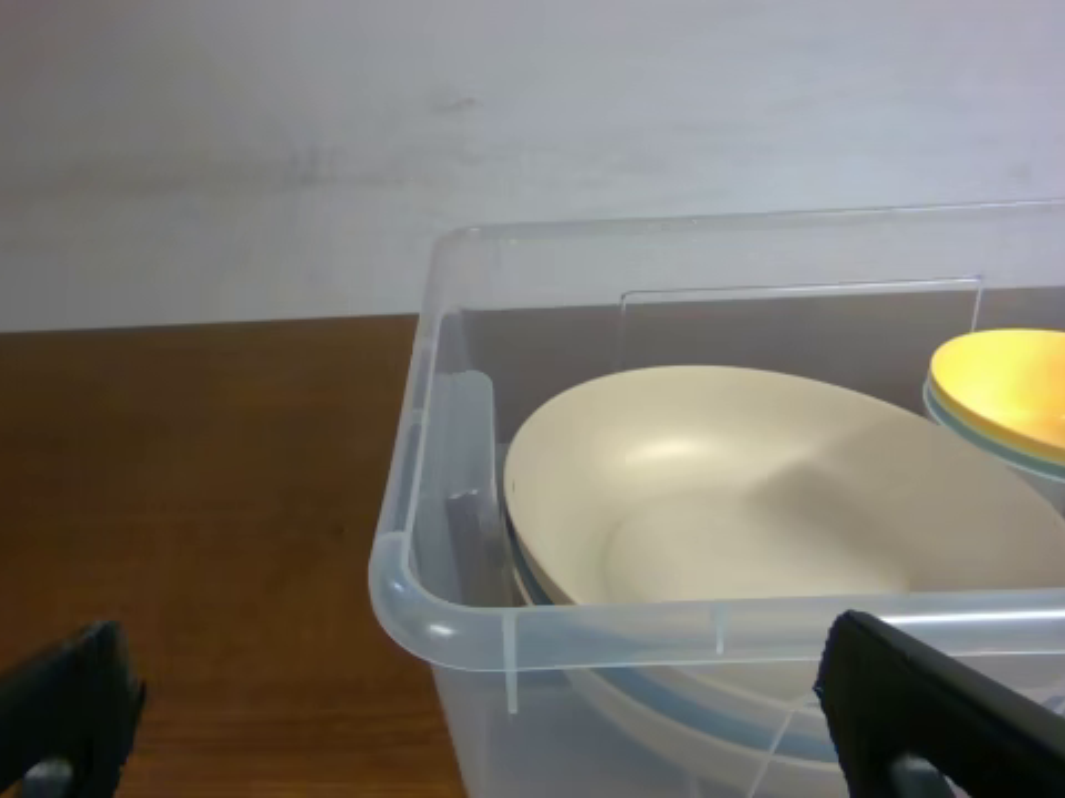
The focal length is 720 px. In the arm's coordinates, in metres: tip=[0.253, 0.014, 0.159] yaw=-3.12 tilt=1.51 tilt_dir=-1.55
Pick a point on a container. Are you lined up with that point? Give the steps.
Container: pixel (564, 302)
Where the gripper would land if it went straight down: below the image
Error right in the image ~ 0.041 m
Error up in the image ~ 0.302 m
Image right, in the arm's axes = (cos(yaw), sin(yaw)) = (cos(-3.12), sin(-3.12)) = (-1.000, -0.022)
Image up, in the arm's axes = (-sin(yaw), cos(yaw)) = (0.022, -1.000)
Move = error right * image right + error up * image up = 0.041 * (-1.000, -0.022) + 0.302 * (0.022, -1.000) = (-0.034, -0.303) m
New position = tip + move = (0.253, 0.014) + (-0.034, -0.303) = (0.219, -0.289) m
Distance to move = sqrt((-0.034)**2 + (-0.303)**2) = 0.305 m
Lined up (within 0.02 m)? 0.305 >= 0.02, so no
